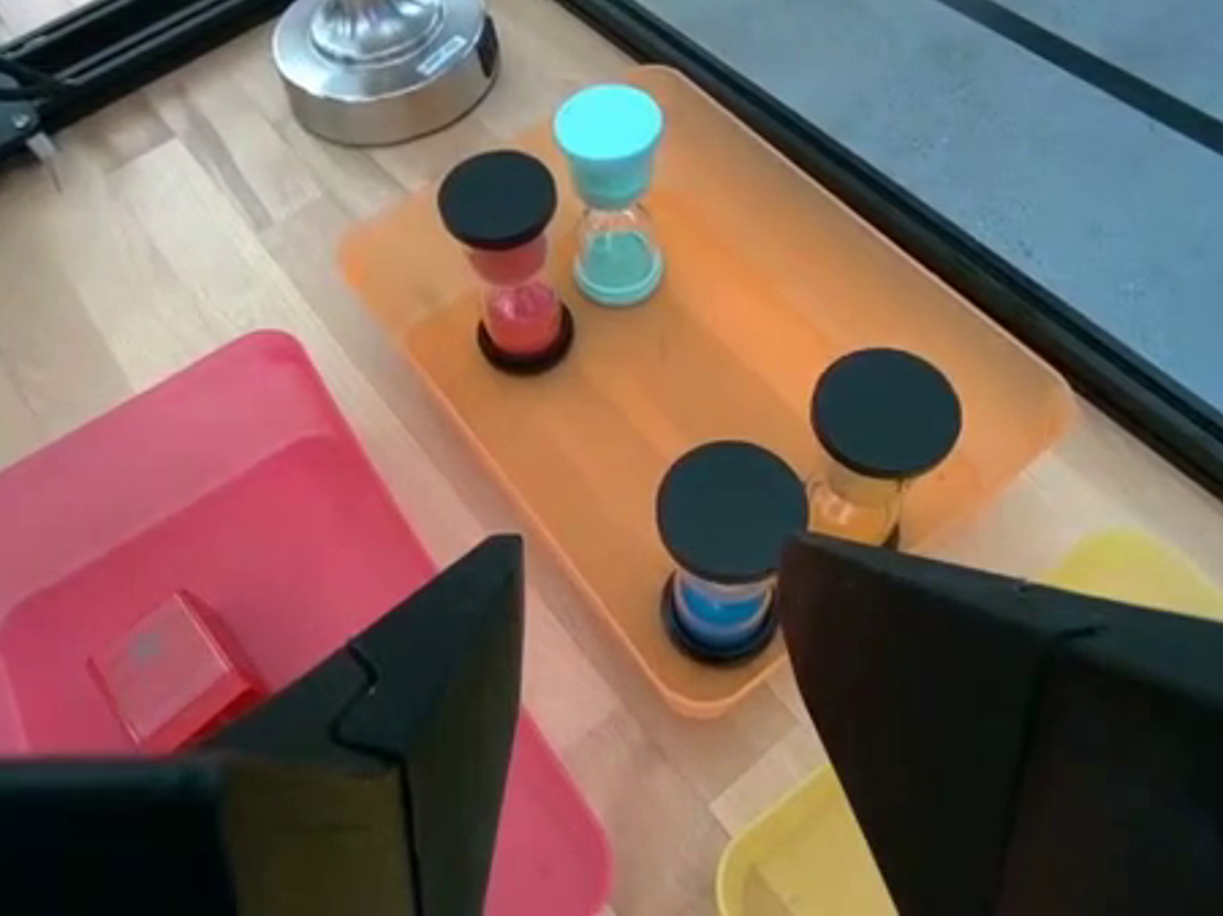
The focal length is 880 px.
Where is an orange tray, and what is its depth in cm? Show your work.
Pixel: (993, 371)
Edge pixels: (510, 493), (861, 218)
Size in pixels = sqrt((861 - 510)^2 + (493 - 218)^2) = 446 px
True size ≈ 20.5 cm
Depth = focal length * true size / size in pixels = 880 * 20.5 / 446 = 40.4 cm
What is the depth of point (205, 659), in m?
0.332
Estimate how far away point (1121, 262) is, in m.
1.403
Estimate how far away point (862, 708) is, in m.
0.083
